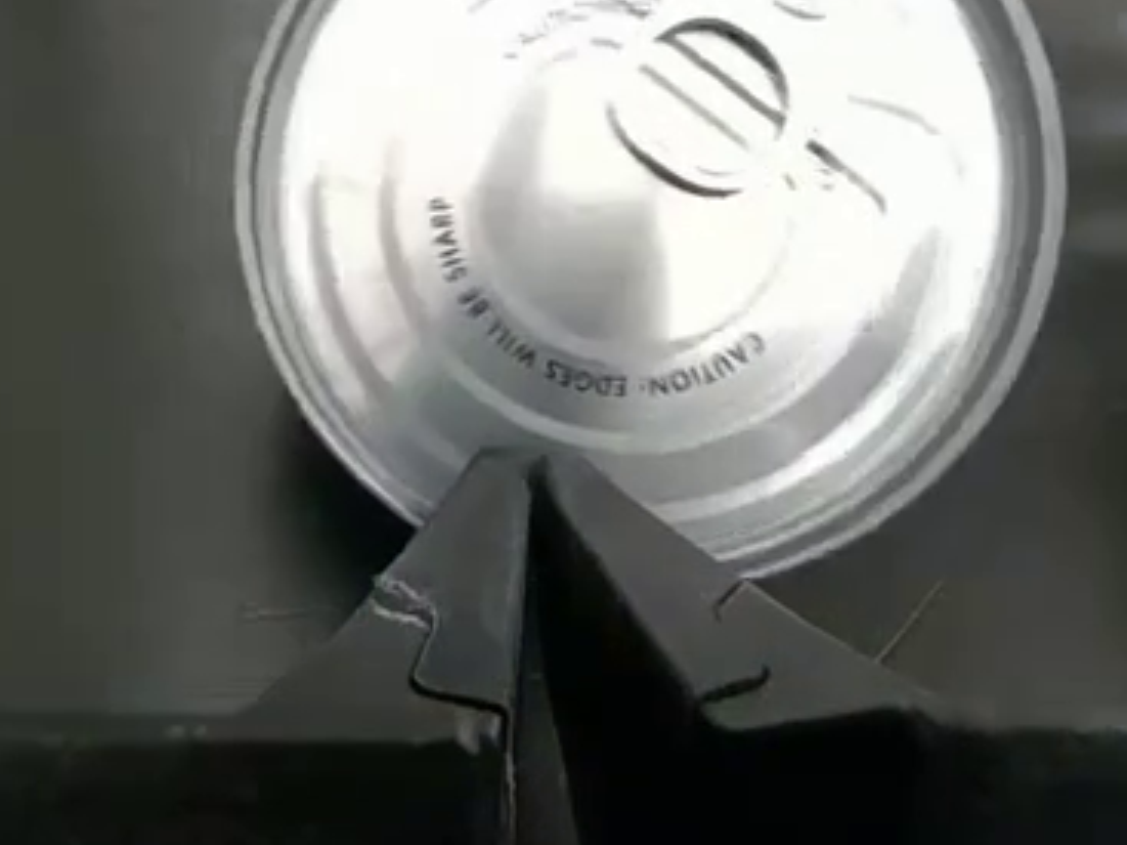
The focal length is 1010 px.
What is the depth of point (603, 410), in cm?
11.4
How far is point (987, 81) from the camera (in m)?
0.12
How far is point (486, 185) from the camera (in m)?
0.12
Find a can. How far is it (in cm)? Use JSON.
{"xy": [649, 158], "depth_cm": 11.6}
